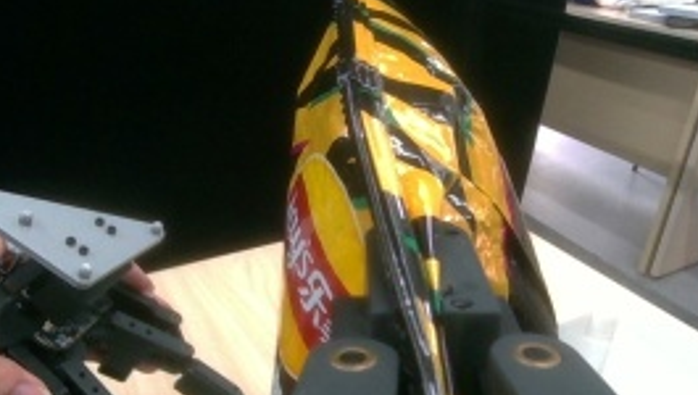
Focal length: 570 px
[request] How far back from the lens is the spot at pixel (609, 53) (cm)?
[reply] Estimated at 181.0 cm.
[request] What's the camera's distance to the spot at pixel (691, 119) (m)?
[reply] It's roughly 1.592 m from the lens.
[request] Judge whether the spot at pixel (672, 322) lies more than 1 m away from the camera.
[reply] no
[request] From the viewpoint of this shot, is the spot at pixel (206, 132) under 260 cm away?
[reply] yes
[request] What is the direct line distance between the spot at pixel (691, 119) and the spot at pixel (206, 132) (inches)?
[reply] Somewhere around 51.9 in.
